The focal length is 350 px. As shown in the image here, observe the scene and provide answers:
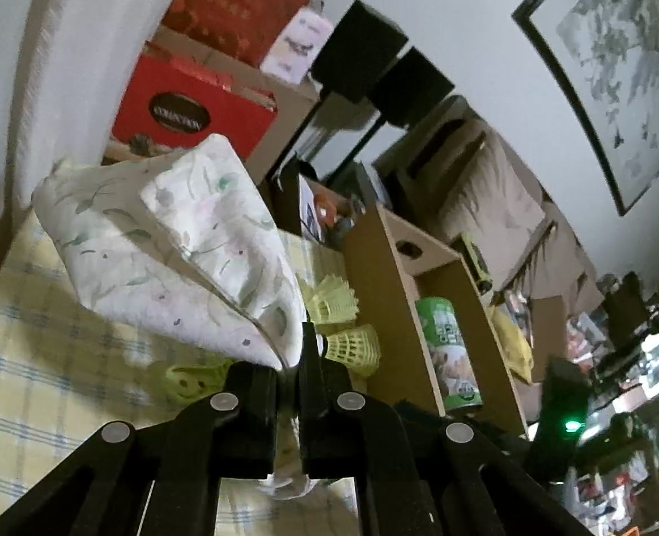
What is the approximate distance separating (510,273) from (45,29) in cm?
144.4

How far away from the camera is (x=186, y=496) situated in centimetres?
4.6

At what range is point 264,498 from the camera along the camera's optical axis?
0.238 metres

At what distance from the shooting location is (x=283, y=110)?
0.627 m

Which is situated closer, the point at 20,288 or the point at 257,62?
the point at 20,288

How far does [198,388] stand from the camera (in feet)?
0.815

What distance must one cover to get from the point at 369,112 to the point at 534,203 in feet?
2.310

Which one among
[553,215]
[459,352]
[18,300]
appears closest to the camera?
[18,300]

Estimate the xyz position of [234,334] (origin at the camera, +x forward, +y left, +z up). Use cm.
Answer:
(9.4, 2.6, -1.9)

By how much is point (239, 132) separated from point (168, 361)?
1.427 feet

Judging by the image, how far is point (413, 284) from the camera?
629 millimetres

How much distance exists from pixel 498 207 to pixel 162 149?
3.261ft

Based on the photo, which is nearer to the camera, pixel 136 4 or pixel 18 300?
pixel 18 300

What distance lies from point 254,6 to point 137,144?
1.066 ft

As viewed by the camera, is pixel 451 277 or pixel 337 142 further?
pixel 337 142

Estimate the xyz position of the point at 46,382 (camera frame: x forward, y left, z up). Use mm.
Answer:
(177, 197, -87)

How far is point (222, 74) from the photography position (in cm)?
51.7

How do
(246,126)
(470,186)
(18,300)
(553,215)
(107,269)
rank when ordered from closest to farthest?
(107,269) → (18,300) → (246,126) → (470,186) → (553,215)

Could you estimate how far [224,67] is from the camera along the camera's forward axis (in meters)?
0.528

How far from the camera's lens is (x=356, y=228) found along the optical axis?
1.695 feet

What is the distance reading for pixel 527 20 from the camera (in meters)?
0.843

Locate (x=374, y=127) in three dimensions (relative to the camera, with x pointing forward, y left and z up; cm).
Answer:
(99.6, -14.5, 42.2)

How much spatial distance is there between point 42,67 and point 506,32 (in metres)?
1.275
